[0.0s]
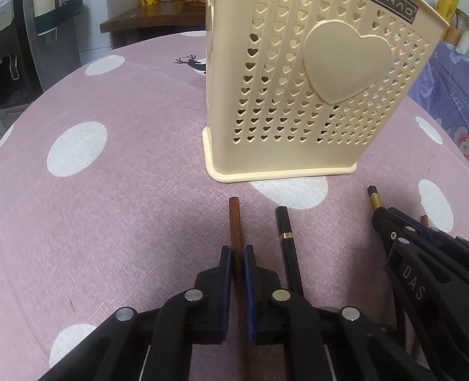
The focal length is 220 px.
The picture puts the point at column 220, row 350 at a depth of 96 millimeters.
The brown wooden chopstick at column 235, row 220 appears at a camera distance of 138 millimeters.
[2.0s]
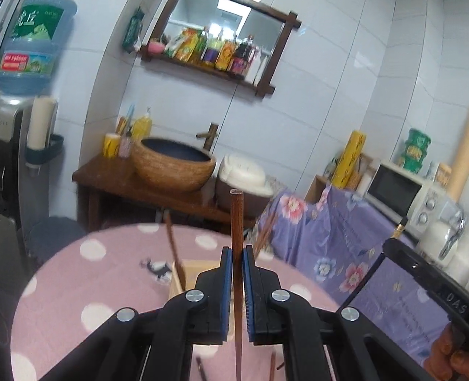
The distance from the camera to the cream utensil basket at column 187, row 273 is 324 millimeters.
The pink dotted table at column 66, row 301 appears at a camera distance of 288 millimeters.
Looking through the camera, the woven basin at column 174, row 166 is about 812 millimeters away.
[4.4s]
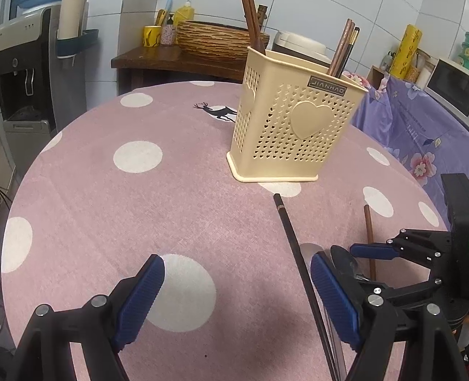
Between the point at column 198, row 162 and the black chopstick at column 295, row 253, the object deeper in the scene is the point at column 198, row 162.
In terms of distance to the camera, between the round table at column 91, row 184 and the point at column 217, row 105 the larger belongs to the point at column 217, row 105.
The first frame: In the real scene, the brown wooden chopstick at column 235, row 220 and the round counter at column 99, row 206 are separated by 97 millimeters, point to point.
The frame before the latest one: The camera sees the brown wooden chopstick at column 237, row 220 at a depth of 115 millimeters.
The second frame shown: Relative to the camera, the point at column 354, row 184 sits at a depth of 1186 millimeters.
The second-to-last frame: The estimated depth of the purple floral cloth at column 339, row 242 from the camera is 1017 millimeters.
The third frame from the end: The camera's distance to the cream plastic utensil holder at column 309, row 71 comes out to 93 millimeters.
